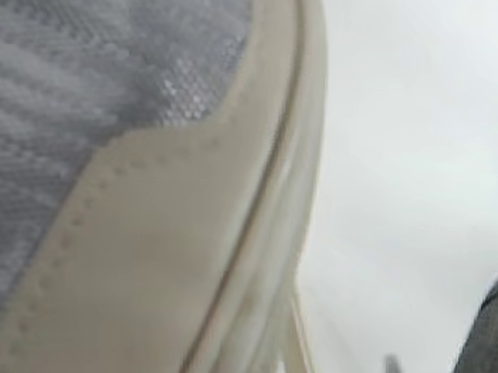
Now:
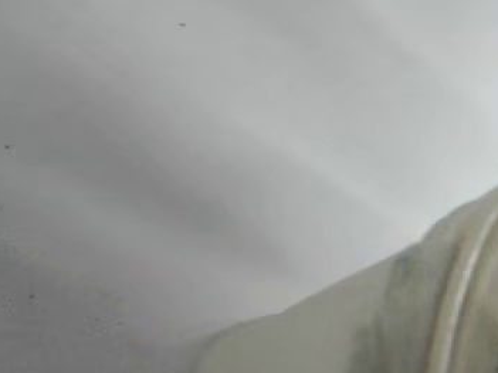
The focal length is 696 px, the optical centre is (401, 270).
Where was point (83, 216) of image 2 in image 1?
out of view
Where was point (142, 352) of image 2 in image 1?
out of view
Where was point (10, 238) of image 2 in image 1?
out of view
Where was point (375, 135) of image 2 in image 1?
out of view
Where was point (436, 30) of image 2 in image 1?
out of view
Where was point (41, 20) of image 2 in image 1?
out of view
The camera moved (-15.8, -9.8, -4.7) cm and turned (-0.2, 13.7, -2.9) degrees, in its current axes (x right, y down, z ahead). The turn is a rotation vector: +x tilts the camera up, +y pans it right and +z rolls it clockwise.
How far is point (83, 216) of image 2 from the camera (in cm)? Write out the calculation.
Same point in image 1: out of view, so can't triangulate
Estimated depth ≈ 23.0 cm
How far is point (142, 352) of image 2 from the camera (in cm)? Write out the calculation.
Same point in image 1: out of view, so can't triangulate
Estimated depth ≈ 23.2 cm
